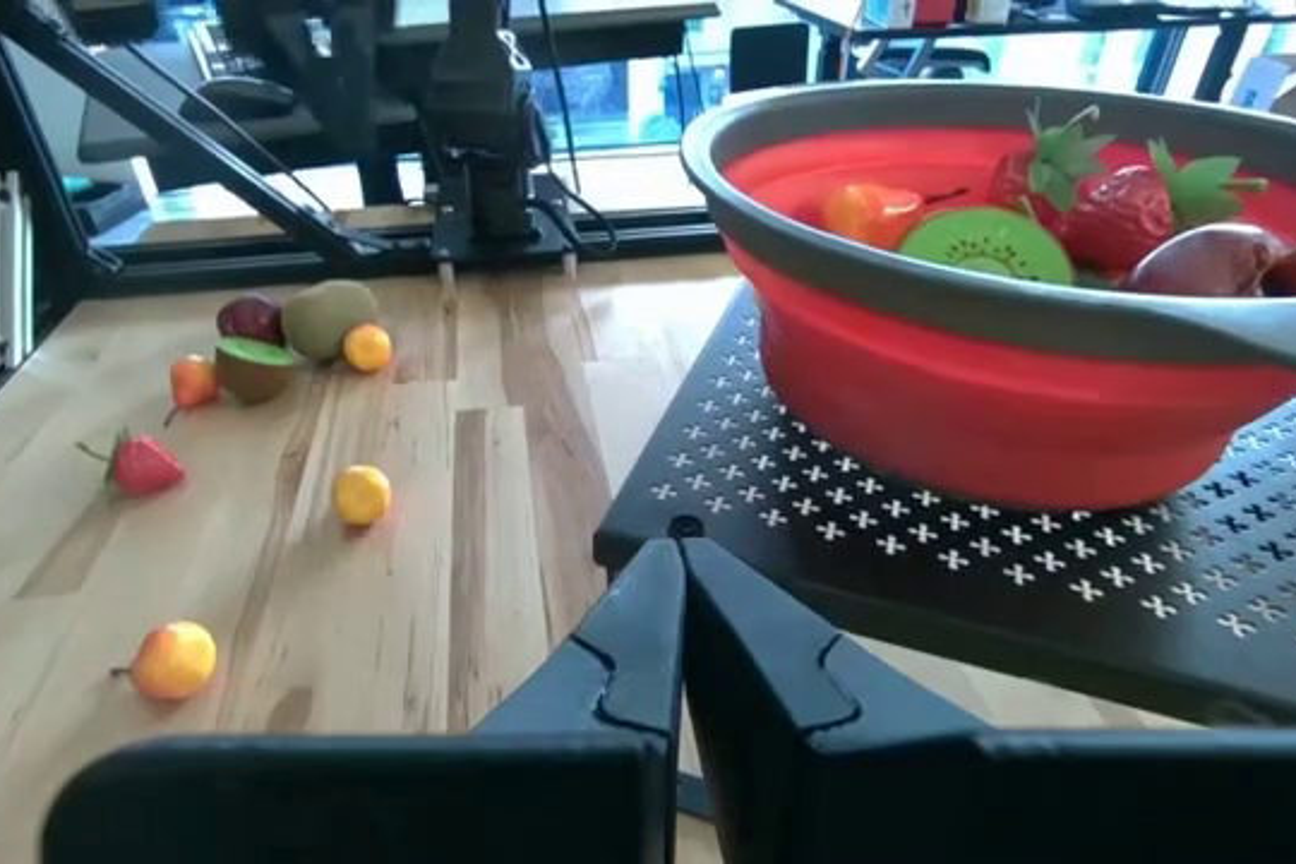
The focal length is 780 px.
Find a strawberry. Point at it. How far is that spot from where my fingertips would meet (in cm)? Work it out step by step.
Where the fingertips would meet: at (690, 564), depth ≈ 10.9 cm
Strawberry: at (145, 471), depth ≈ 43.2 cm
Forward = object depth - fingertip depth = 43.2 - 10.9 = 32.3 cm
Right of the fingertips ≈ -27.4 cm
Down from the fingertips ≈ 0.4 cm
Straight-line distance = √(forward² + right² + down²) = √(32.3² + (-27.4)² + 0.4²) = 42.4 cm
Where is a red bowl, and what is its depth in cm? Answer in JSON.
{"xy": [1014, 423], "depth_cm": 18.1}
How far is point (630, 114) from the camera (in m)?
3.54
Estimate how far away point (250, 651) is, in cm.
34.9
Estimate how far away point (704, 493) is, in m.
0.23
